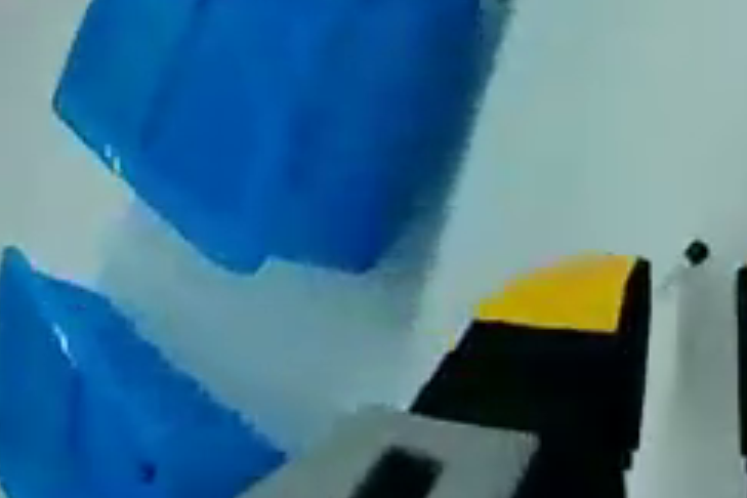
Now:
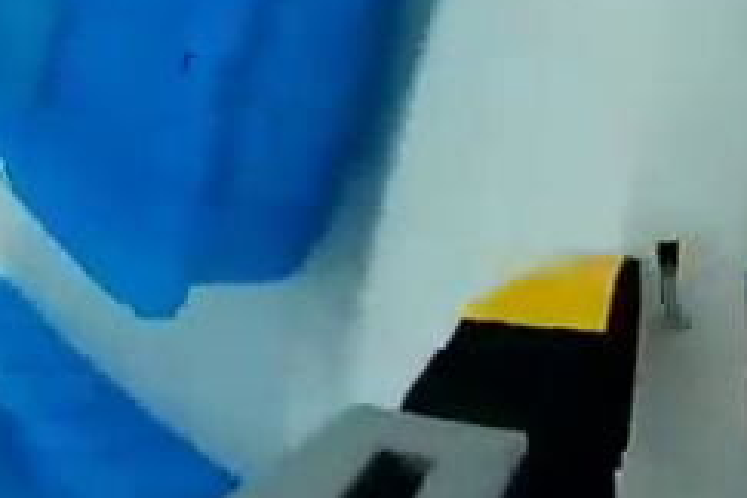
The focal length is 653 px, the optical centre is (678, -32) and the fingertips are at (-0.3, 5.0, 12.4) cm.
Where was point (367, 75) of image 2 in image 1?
[437, 102]
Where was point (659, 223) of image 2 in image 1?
[689, 226]
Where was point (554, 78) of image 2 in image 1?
[598, 105]
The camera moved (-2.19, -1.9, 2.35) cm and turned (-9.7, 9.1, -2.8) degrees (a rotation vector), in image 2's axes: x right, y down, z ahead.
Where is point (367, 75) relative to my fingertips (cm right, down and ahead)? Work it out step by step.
Match in image 1: (437, 102)
Lens distortion: significant, but it mostly cancels in the depth
Corrected for the turn = (437, 102) rotated by (9.7, -9.1, 2.8) degrees = (313, -20)
Parallax in y = -20 - 75 = -95 px
Pixels from centre = -20 - (-32) = 12 px
Depth = (focal length * move down - pixels from centre * move ahead) / parallax = (653 * (-1.9) - 12 * 2.35) / (-95) = (-1240.7 - 28.2) / (-95) = -1268.9 / (-95) = 13.4 cm
Right of the camera ~ -7.0 cm
Down from the camera ~ 2.4 cm
From the fingertips = (right, down, depth) - fingertips = (-7.0, 2.4, 13.4) - (-0.3, 5.0, 12.4) = (-6.7, -2.6, 1.0) cm
Between the fingers? no
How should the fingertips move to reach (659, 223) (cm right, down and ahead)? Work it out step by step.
Match in image 1: (689, 226)
Lens distortion: small
Corrected for the turn = (689, 226) rotated by (9.7, -9.1, 2.8) degrees = (577, 105)
Parallax in y = 105 - 223 = -118 px
Pixels from centre = 105 - (-32) = 137 px
Depth = (focal length * move down - pixels from centre * move ahead) / parallax = (653 * (-1.9) - 137 * 2.35) / (-118) = (-1240.7 - 321.95) / (-118) = -1562.65 / (-118) = 13.2 cm
Right of the camera ~ -0.4 cm
Down from the camera ~ 5.4 cm
From the fingertips = (right, down, depth) - fingertips = (-0.4, 5.4, 13.2) - (-0.3, 5.0, 12.4) = (-0.1, 0.4, 0.8) cm
Between the fingers? maybe
